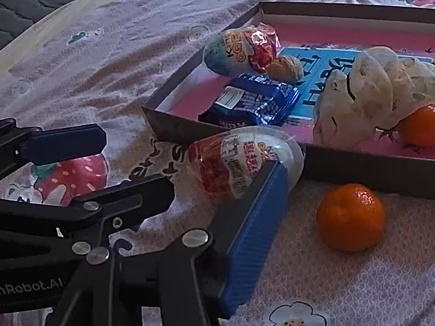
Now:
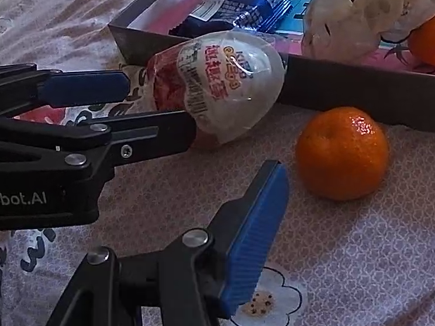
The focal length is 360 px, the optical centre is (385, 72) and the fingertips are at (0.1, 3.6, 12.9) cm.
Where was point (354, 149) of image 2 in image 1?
[360, 214]
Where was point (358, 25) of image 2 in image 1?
[358, 119]
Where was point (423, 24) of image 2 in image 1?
[408, 115]
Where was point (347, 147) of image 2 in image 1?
[355, 213]
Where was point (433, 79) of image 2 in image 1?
[417, 161]
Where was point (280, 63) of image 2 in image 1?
[300, 151]
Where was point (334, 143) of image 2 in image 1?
[345, 211]
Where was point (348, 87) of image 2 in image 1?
[352, 167]
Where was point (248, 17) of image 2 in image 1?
[266, 107]
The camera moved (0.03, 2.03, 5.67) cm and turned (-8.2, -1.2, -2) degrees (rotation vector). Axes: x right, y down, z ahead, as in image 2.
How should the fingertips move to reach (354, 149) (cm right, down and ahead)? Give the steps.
Match in image 1: (360, 214)
Lens distortion: too large to triangulate
Depth: about 13.9 cm
Right of the camera = (x - centre x) * depth / focal length = (354 - 385) * 13.9 / 360 = -1.2 cm
Down from the camera = (y - centre y) * depth / focal length = (149 - 72) * 13.9 / 360 = 3.0 cm
From the fingertips = (right, down, depth) - fingertips = (-1.2, 3.0, 13.9) - (0.1, 3.6, 12.9) = (-1.3, -0.6, 1.0) cm
Between the fingers? maybe
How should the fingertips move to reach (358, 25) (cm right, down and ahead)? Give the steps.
Match in image 1: (358, 119)
Lens distortion: small
With the camera's turn undone = (358, 119) rotated by (8.2, 1.2, 2) degrees = (365, 66)
Parallax in y = 66 - 25 = 41 px
Pixels from centre = 66 - 72 = -6 px
Depth = (focal length * move down - pixels from centre * move ahead) / parallax = (360 * 2.03 - (-6) * 5.67) / 41 = (730.8 - (-34.02)) / 41 = 764.82 / 41 = 18.7 cm
Right of the camera = (x - centre x) * depth / focal length = (358 - 385) * 18.7 / 360 = -1.4 cm
Down from the camera = (y - centre y) * depth / focal length = (25 - 72) * 18.7 / 360 = -2.4 cm
From the fingertips = (right, down, depth) - fingertips = (-1.4, -2.4, 18.7) - (0.1, 3.6, 12.9) = (-1.5, -6.0, 5.8) cm
Between the fingers? no
